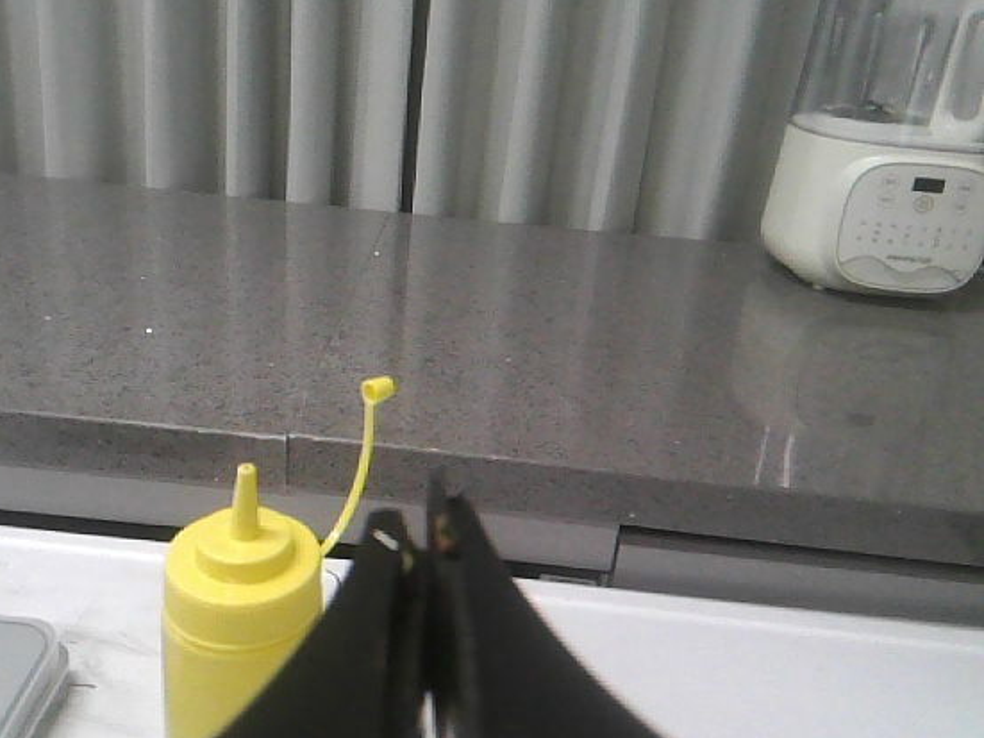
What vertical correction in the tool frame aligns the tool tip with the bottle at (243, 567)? down by 12.6cm
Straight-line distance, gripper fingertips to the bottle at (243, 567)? 22.8cm
